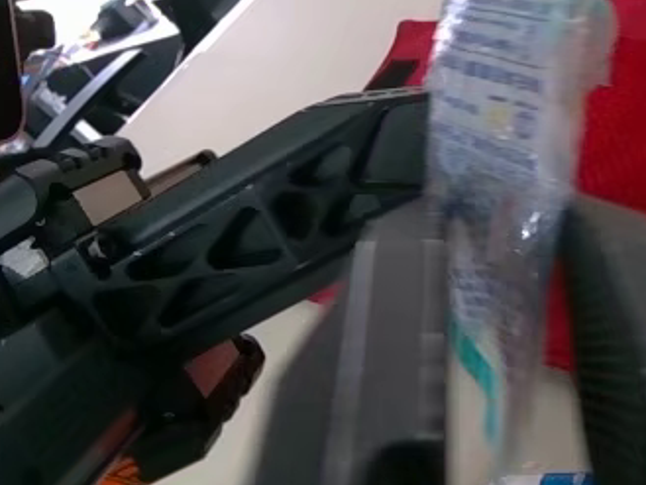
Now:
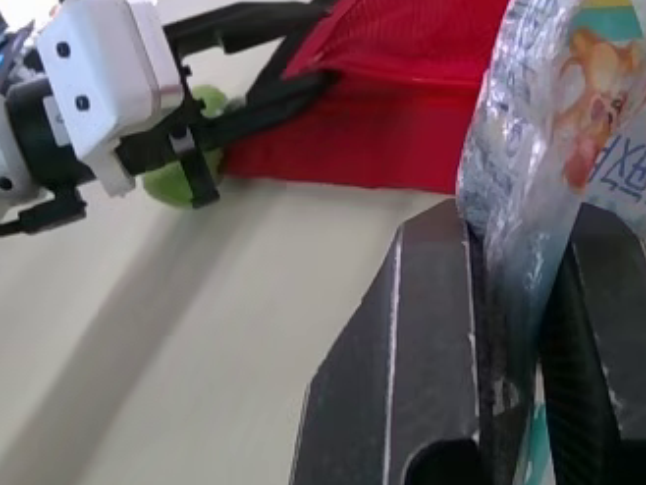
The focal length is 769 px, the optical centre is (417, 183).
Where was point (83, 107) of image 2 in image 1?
moved
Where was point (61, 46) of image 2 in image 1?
moved
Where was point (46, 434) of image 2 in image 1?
out of view
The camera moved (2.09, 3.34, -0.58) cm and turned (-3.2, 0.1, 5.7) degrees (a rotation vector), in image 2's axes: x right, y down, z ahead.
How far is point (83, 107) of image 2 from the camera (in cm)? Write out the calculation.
Match in image 1: it moved, so can't triangulate
Depth ≈ 28.4 cm
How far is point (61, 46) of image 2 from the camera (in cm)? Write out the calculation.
Match in image 1: it moved, so can't triangulate
Depth ≈ 27.9 cm
